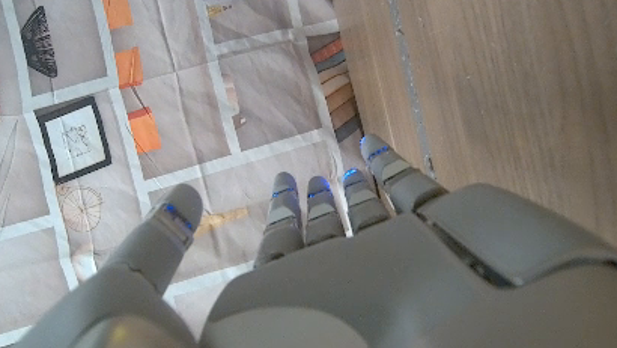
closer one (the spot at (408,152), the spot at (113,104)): spot at (408,152)
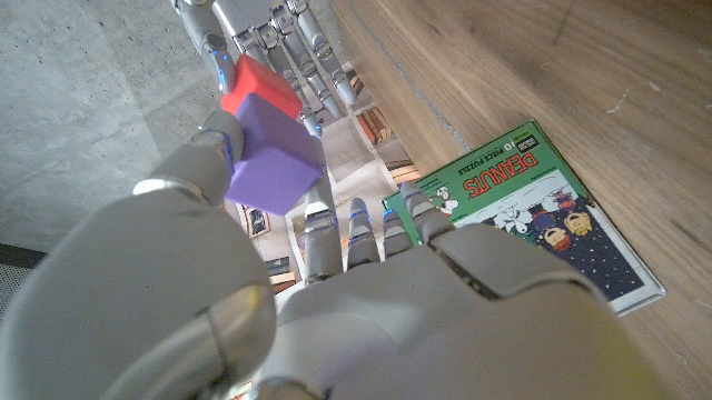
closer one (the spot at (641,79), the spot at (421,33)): spot at (641,79)
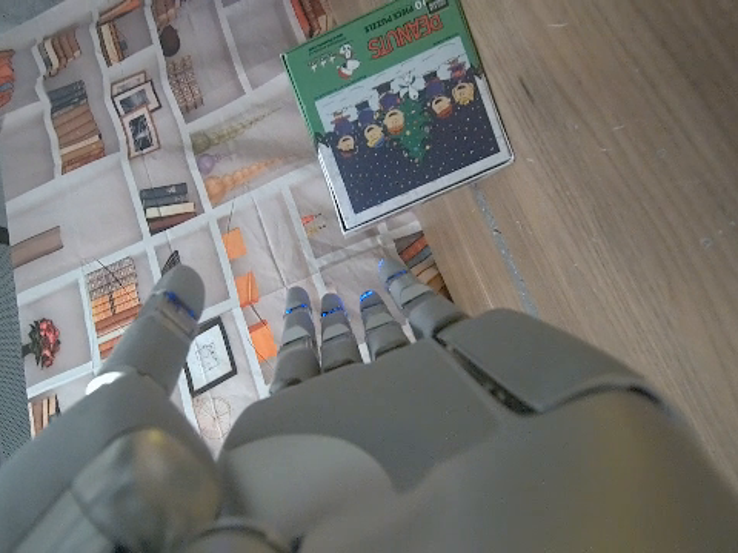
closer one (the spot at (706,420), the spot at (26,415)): spot at (706,420)
